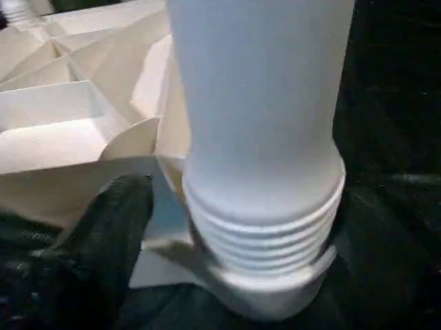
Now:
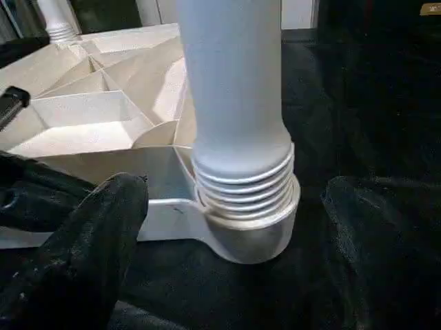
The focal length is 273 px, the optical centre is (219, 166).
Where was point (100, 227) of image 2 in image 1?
on the gripper
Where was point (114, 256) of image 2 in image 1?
on the gripper
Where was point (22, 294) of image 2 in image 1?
on the gripper
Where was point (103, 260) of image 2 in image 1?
on the gripper
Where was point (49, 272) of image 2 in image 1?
on the gripper
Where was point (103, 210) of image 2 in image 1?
on the gripper
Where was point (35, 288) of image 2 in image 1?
on the gripper
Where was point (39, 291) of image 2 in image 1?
on the gripper
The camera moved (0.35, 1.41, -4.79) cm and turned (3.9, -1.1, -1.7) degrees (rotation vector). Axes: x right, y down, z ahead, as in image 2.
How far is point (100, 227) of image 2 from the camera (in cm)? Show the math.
In image 1: it moves with the camera, so can't triangulate
Estimated depth: about 6.6 cm
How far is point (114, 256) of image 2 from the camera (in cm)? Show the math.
In image 1: it moves with the camera, so can't triangulate
Estimated depth: about 7.2 cm
